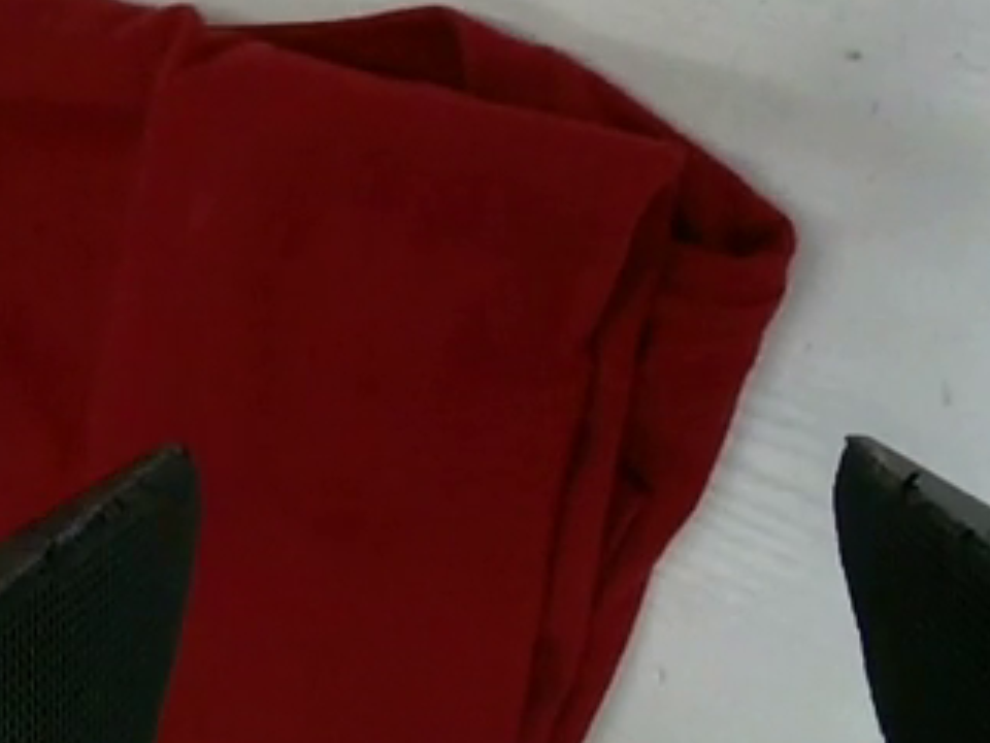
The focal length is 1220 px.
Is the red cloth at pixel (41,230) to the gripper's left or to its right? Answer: The answer is left.
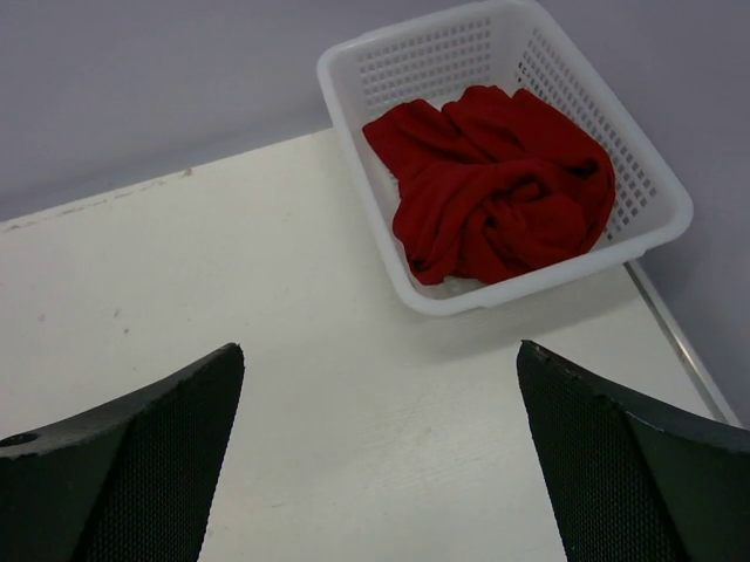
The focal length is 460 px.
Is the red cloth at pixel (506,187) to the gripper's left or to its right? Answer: The answer is right.
